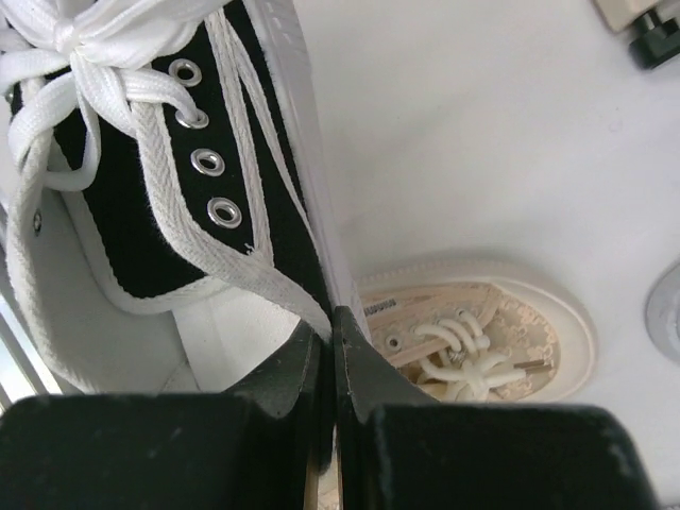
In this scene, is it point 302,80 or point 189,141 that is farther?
point 302,80

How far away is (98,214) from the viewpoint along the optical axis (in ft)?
0.445

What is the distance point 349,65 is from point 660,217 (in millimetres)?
242

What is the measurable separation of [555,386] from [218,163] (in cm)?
23.2

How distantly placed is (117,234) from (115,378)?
0.048m

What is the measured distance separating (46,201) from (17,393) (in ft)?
0.913

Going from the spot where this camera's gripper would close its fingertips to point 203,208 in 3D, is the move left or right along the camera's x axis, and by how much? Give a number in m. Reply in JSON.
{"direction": "left", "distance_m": 0.032}

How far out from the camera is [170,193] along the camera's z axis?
0.106 metres

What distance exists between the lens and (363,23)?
0.292 meters

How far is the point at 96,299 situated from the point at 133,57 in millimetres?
77

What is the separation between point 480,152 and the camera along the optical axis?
291 mm

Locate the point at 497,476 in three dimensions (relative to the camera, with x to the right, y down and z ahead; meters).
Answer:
(0.011, 0.016, 0.030)

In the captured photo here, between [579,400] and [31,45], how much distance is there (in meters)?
0.353

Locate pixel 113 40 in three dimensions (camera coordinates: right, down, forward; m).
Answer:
(-0.058, -0.056, 0.106)

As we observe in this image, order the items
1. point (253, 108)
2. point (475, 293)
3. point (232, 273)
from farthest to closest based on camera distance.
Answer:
point (475, 293) → point (253, 108) → point (232, 273)

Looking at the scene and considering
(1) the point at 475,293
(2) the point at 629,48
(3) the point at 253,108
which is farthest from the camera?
(2) the point at 629,48

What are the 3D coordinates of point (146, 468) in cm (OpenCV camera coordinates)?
(-1.4, 1.5, 3.0)

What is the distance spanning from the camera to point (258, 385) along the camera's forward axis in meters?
0.079

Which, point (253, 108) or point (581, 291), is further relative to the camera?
point (581, 291)

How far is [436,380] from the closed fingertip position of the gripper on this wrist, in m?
0.106

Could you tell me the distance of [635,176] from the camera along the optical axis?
0.285m

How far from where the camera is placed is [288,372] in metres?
0.086

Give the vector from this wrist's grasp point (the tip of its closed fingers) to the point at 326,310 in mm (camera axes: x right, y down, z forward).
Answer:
(0, -4, -21)

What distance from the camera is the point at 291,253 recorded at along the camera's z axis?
0.402 feet

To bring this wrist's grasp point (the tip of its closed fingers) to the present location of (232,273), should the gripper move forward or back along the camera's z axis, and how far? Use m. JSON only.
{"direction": "back", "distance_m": 0.042}

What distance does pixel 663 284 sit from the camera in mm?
282

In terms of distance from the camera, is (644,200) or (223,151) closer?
(223,151)
